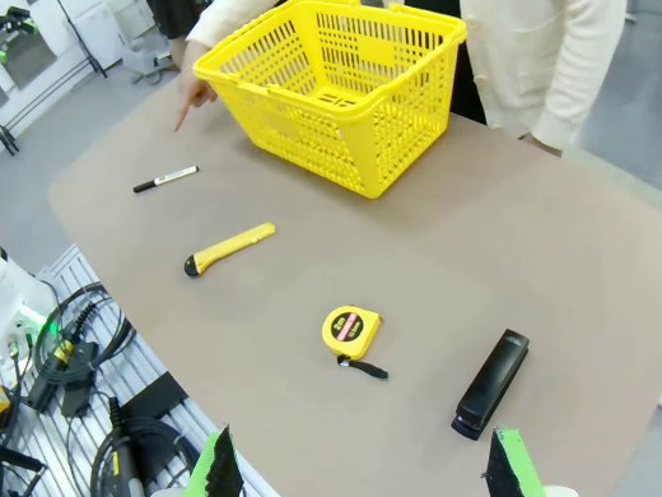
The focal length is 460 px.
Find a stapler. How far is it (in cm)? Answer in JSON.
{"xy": [492, 382], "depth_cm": 44.3}
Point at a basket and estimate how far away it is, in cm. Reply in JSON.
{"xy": [334, 83], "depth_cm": 79.5}
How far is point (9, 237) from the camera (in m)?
2.429
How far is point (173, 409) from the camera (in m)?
0.700
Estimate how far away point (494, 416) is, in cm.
46.6
